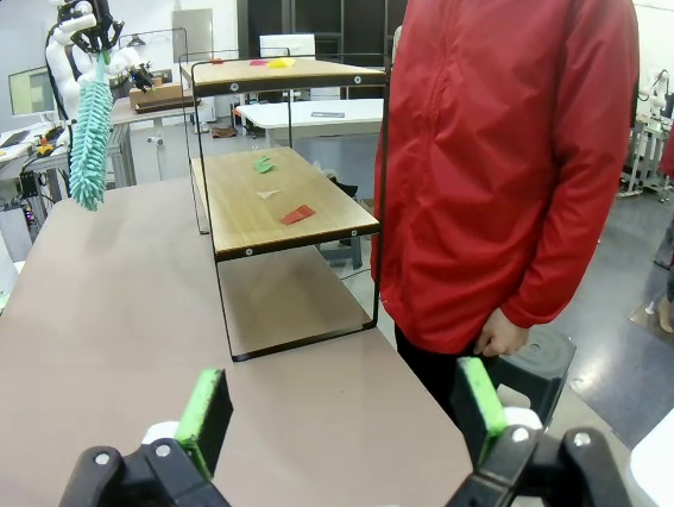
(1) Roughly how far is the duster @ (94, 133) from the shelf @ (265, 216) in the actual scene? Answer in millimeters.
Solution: roughly 472 millimeters
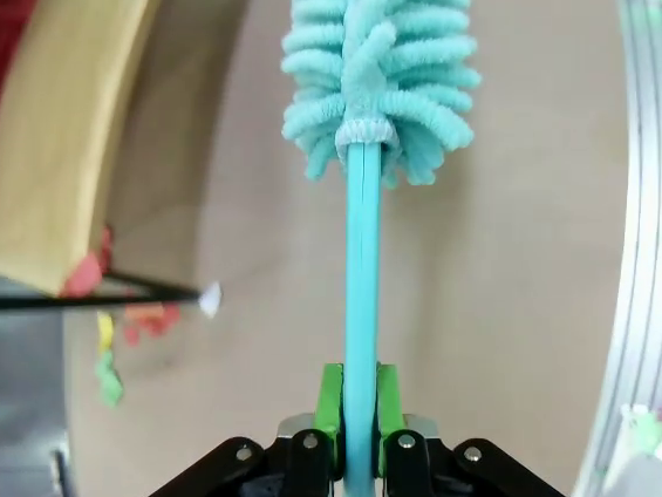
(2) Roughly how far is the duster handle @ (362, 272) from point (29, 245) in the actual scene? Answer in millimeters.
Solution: roughly 311 millimeters
